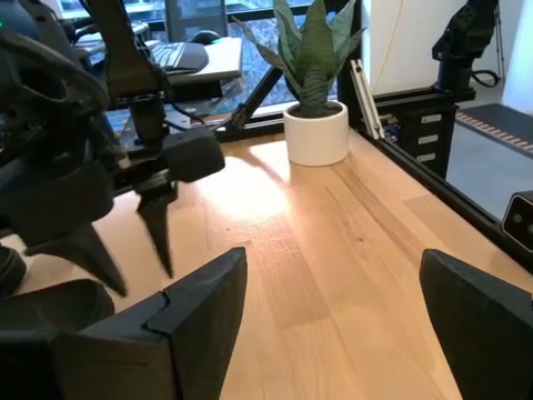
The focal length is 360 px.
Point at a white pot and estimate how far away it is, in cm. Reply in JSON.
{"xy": [317, 137], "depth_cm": 51.9}
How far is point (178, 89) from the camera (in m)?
0.878
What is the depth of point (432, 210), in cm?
42.2
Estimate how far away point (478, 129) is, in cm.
283.7
